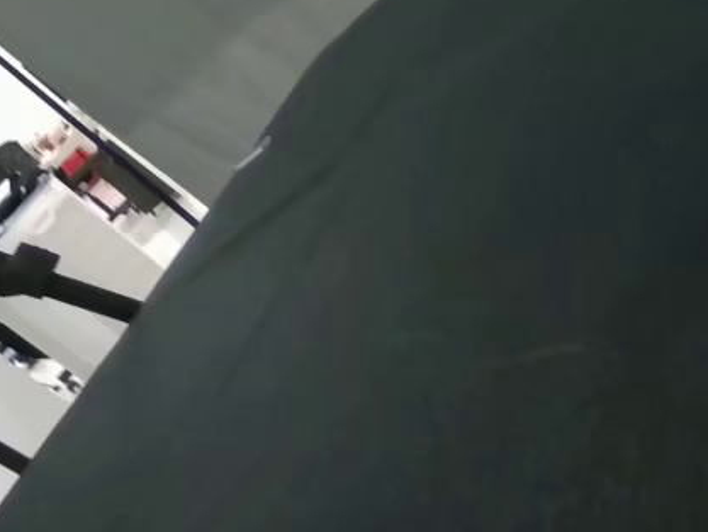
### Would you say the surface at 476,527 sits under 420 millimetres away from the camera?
Yes.

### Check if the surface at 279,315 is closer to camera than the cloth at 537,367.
No.

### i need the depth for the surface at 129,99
2158 millimetres.

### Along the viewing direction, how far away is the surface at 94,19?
2035 millimetres.

